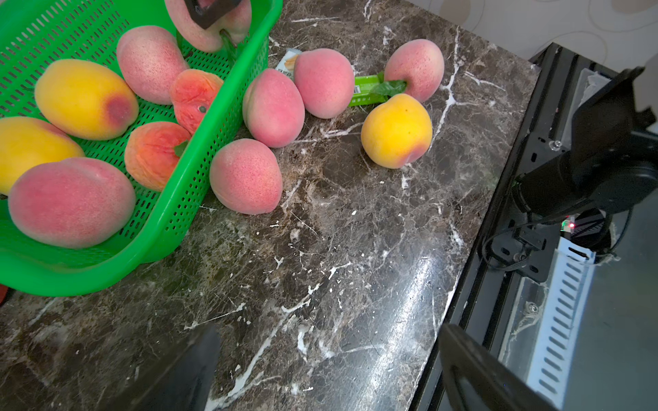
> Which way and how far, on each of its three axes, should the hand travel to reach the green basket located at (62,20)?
31.3 cm to the left, 14.6 cm up, 27.4 cm forward
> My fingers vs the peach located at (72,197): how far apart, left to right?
21.8 cm to the left
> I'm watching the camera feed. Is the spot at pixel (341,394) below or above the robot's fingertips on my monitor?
below
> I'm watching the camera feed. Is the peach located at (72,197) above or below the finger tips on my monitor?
above
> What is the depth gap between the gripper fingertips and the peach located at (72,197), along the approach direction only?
11.6 cm
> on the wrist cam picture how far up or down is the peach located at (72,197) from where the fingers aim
0.3 cm up
